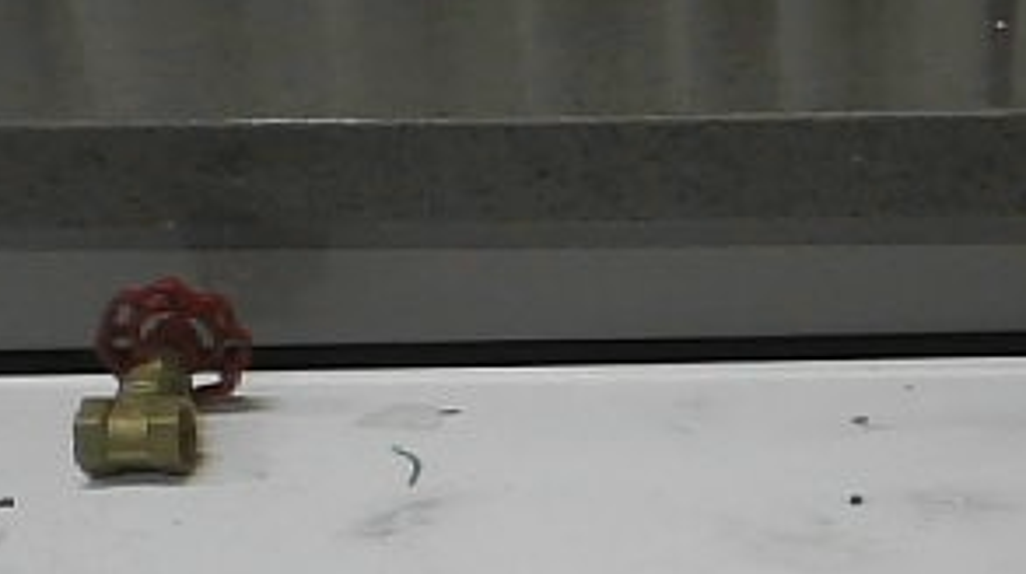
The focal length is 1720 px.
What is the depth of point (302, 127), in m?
0.620
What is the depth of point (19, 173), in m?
0.625
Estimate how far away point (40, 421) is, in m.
0.621
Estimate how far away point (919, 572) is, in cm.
50.6
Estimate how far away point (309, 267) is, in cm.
65.1
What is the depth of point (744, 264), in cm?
66.0
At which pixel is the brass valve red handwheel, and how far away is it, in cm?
(173, 348), 60.0 cm
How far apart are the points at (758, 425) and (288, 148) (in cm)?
19.6
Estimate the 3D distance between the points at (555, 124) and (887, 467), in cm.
17.8
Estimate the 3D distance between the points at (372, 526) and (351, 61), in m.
0.807
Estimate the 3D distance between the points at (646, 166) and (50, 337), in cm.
24.4
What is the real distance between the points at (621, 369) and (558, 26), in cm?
66.3
